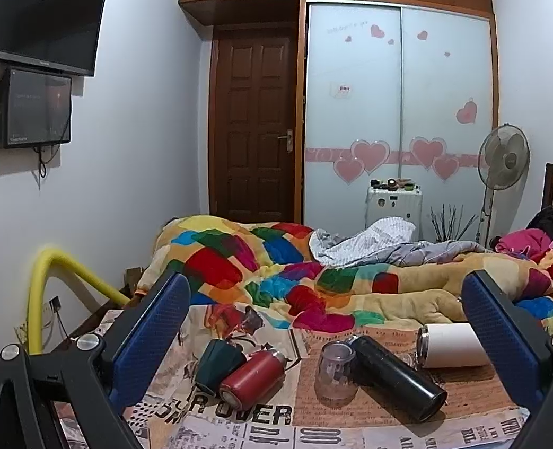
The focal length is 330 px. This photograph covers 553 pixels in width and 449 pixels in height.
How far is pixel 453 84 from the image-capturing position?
202.1 centimetres

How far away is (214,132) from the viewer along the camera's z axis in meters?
3.029

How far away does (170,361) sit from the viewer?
28.69 inches

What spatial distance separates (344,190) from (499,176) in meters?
1.128

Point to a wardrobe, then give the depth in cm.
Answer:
(399, 115), 216.6 cm

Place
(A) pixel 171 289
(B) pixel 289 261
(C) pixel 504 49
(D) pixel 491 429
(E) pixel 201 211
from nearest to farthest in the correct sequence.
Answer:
(A) pixel 171 289 → (D) pixel 491 429 → (B) pixel 289 261 → (C) pixel 504 49 → (E) pixel 201 211

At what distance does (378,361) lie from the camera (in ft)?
1.603

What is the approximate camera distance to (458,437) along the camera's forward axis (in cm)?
35.3

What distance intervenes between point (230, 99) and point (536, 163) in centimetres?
264.1

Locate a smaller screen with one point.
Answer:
(33, 107)

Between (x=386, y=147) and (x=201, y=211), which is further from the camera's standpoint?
(x=201, y=211)

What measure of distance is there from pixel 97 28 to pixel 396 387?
5.897 feet

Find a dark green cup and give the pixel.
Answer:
(214, 360)

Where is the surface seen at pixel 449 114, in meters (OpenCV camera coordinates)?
(1.284, -0.804, 2.089)

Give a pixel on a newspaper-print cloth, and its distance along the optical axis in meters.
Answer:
(271,438), 0.414 meters

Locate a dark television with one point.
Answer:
[42,8]

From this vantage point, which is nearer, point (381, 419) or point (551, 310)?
point (381, 419)

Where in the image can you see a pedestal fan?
[504, 156]

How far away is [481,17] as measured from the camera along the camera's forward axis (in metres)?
1.799

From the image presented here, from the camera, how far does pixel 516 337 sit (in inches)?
2.80

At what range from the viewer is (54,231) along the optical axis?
4.120 feet

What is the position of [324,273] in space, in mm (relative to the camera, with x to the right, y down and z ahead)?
(158, 168, 1090)

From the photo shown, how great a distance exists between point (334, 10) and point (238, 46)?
43.74 inches
